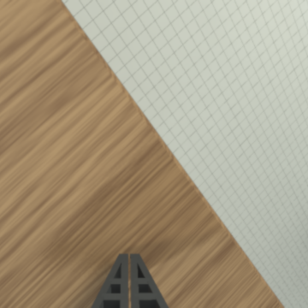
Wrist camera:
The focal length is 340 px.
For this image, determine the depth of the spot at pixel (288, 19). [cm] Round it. about 121 centimeters
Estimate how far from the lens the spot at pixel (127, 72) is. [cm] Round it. about 97 centimeters
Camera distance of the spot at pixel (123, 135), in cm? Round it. about 12 centimeters
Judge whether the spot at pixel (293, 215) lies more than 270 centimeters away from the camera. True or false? false
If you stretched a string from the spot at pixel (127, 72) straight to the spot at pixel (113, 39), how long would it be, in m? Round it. about 0.10 meters
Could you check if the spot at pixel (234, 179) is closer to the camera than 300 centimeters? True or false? true
